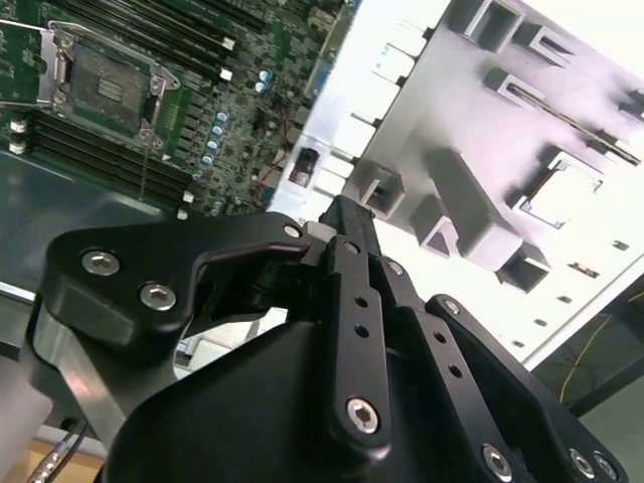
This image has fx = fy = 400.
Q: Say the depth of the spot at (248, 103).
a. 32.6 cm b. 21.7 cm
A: a
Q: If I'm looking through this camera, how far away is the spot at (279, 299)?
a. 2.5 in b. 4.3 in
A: b
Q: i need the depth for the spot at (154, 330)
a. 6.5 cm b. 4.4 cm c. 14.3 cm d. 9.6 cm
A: a
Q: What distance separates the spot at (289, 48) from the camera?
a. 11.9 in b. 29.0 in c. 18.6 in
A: a
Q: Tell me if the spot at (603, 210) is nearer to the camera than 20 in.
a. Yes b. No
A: a
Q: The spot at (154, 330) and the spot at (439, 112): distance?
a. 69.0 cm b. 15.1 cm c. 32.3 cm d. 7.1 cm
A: c
